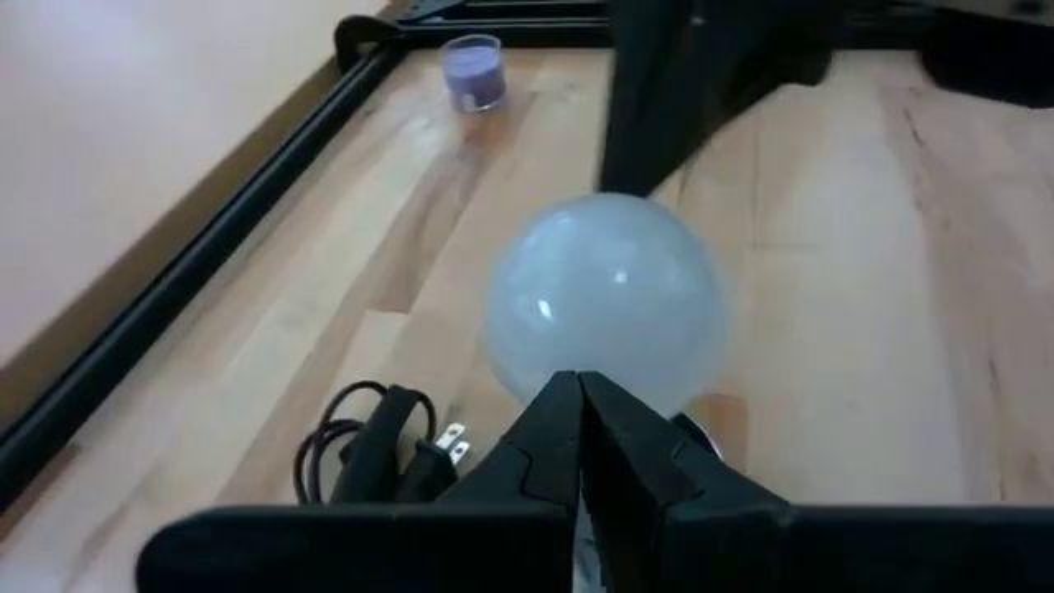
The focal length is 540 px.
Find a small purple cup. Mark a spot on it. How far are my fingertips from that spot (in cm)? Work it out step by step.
Where the fingertips would meet: pixel (581, 395), depth ~ 11.0 cm
Small purple cup: pixel (475, 70), depth ~ 42.5 cm
Ahead = object depth - fingertip depth = 42.5 - 11.0 = 31.5 cm
Right of the fingertips ~ -5.5 cm
Down from the fingertips ~ -20.4 cm
Distance = sqrt(ahead**2 + right**2 + down**2) = sqrt(31.5**2 + (-5.5)**2 + (-20.4)**2) = 37.9 cm
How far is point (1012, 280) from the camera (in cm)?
26.9
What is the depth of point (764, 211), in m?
0.324
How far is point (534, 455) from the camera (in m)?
0.068
